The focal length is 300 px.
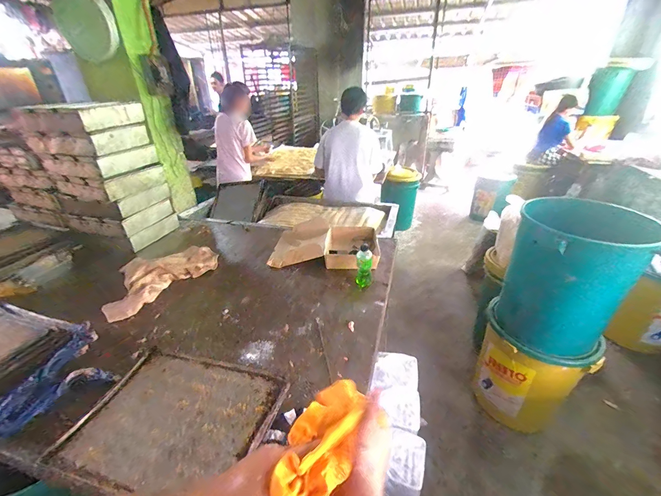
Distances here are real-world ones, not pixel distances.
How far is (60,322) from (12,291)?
54.1 cm

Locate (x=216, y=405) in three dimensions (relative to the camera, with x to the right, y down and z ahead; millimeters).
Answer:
(-289, 398, 765)

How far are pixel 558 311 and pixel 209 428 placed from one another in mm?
1342

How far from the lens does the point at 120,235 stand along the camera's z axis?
148.2 cm

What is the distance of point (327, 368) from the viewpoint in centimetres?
84.7

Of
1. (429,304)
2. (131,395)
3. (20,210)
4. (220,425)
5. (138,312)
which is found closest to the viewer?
(220,425)

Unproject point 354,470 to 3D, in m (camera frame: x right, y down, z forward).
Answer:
(0.032, 0.291, 0.395)

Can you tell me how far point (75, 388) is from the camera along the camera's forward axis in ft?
2.74

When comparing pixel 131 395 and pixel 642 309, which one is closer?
pixel 131 395

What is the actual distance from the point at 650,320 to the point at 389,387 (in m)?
1.62

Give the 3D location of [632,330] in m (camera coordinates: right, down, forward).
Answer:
(1.780, 0.486, 1.779)

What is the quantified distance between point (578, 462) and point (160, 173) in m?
2.30

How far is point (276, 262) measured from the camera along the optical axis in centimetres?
131.3

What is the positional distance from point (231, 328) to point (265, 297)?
18.7 centimetres

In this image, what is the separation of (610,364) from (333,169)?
2.25 m

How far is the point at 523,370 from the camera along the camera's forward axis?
4.413 feet

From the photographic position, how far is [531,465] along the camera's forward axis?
4.213ft

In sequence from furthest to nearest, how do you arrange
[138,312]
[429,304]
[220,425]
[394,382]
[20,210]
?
[429,304]
[20,210]
[394,382]
[138,312]
[220,425]

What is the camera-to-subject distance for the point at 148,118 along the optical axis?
1.49 metres

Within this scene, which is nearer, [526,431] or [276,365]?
[276,365]

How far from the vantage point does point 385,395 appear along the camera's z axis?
50.94 inches

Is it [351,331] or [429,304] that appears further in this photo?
[429,304]

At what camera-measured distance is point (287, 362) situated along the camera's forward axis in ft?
2.87
